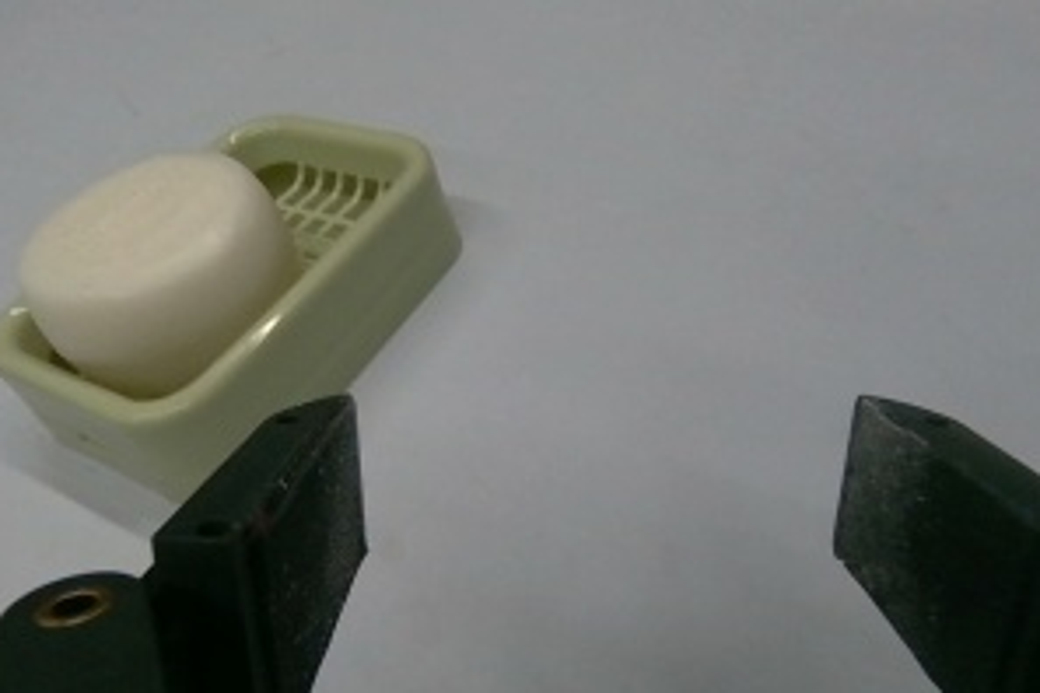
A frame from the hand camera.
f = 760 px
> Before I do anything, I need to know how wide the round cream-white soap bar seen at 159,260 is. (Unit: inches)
2.5 inches.
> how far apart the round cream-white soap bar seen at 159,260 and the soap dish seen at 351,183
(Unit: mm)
85 millimetres.
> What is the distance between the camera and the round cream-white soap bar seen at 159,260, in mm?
181 millimetres.
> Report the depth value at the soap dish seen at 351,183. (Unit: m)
0.250 metres.
